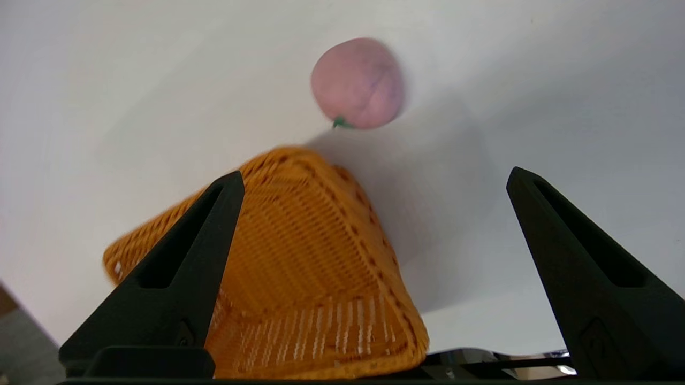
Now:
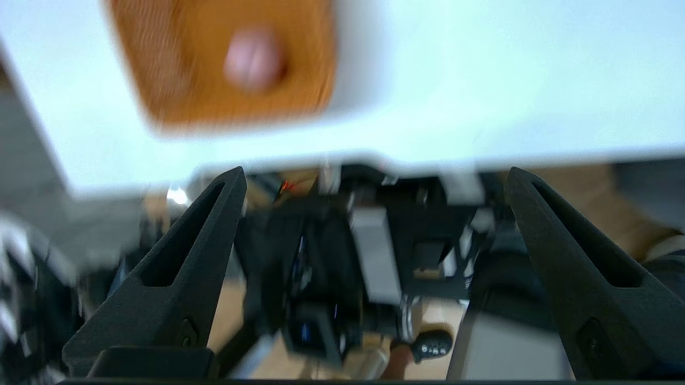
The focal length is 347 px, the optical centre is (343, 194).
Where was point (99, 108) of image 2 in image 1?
hidden
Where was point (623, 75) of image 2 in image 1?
out of view
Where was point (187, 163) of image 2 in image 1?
out of view
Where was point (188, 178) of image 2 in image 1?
out of view
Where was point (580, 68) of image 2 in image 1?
out of view
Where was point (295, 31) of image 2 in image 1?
[339, 244]
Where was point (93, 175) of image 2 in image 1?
out of view
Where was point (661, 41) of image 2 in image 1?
out of view
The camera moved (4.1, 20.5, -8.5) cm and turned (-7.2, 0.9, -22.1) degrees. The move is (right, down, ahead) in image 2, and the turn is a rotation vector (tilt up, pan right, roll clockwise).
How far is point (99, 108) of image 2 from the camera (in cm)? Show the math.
In image 1: hidden, so can't triangulate
Depth by eye ~ 65.0 cm
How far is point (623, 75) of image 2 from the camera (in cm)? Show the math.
In image 1: out of view, so can't triangulate
Depth by eye ~ 33.1 cm
